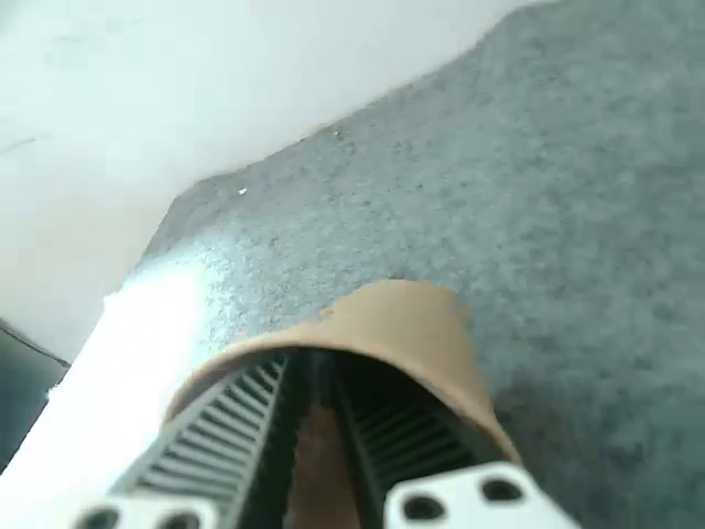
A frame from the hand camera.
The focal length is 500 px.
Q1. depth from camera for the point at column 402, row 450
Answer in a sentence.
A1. Its depth is about 8.8 cm.

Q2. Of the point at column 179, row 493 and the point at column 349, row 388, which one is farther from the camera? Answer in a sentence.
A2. The point at column 349, row 388 sits farther back.

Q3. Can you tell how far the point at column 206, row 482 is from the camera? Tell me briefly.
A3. 8.2 cm or so.

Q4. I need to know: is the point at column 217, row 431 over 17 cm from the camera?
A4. no

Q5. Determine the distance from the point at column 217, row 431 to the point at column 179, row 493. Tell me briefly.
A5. Approximately 1.5 cm.

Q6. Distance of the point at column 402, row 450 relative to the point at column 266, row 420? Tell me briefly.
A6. Looks like 2.7 cm.

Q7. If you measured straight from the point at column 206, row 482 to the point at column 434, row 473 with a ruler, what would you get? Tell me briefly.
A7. roughly 3.7 cm

